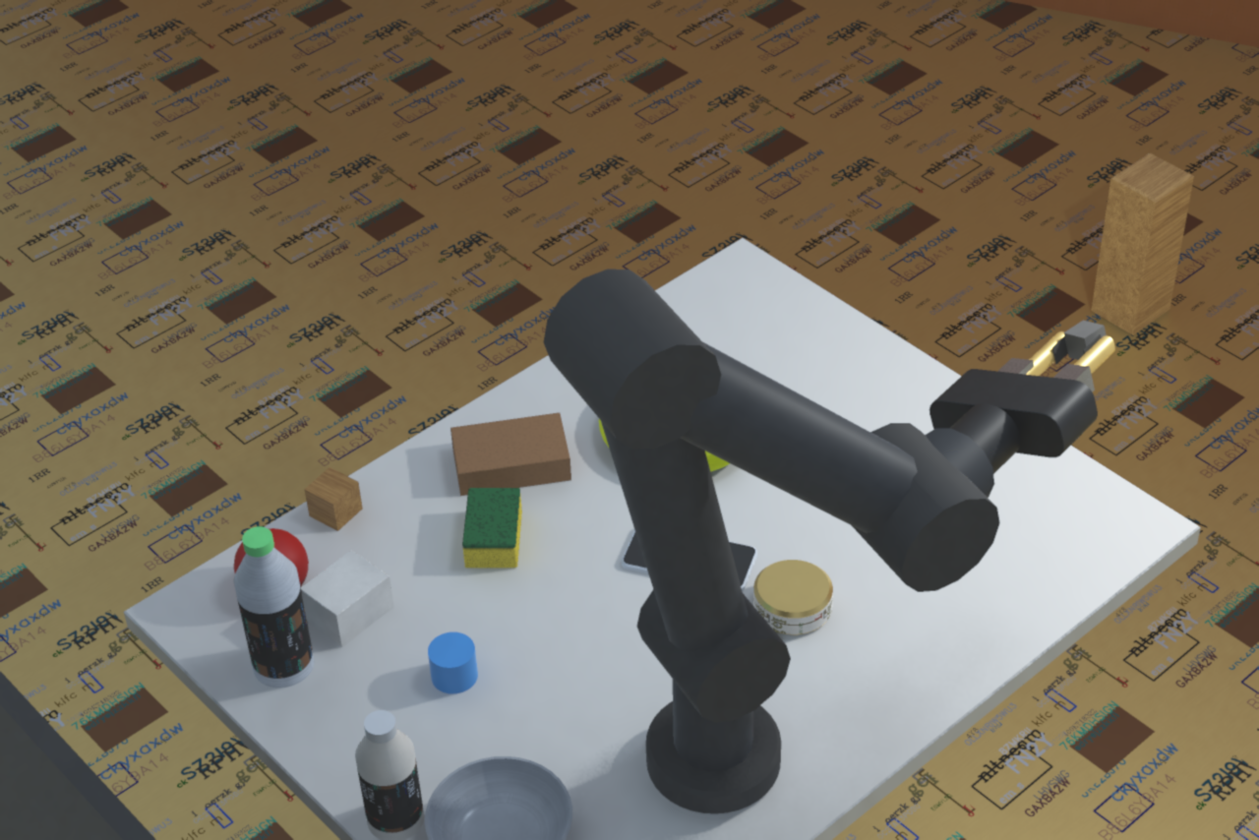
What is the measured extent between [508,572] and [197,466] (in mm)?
1427

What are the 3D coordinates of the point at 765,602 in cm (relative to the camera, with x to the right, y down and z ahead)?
(14.5, 19.4, 231.7)

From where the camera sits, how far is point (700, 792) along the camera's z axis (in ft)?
7.014

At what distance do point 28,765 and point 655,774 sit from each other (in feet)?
2.000

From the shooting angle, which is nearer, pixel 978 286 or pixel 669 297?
pixel 669 297

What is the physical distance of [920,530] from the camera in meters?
1.849

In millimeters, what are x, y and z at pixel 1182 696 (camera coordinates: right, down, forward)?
(829, 415, 3271)

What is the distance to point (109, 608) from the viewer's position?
346.6 centimetres

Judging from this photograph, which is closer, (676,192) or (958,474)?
(958,474)

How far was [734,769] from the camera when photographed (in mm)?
2155

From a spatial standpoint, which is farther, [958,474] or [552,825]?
[552,825]

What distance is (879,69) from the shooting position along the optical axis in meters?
4.516

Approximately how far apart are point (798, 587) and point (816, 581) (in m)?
0.022

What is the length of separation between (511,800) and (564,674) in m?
0.175

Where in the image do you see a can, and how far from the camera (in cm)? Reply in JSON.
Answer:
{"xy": [794, 596], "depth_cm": 232.2}

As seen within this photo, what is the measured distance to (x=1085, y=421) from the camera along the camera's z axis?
1.980 metres

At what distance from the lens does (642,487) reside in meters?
1.854

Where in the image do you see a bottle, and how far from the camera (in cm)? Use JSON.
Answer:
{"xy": [389, 779], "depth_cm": 207.9}

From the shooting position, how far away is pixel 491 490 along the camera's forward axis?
2449 mm
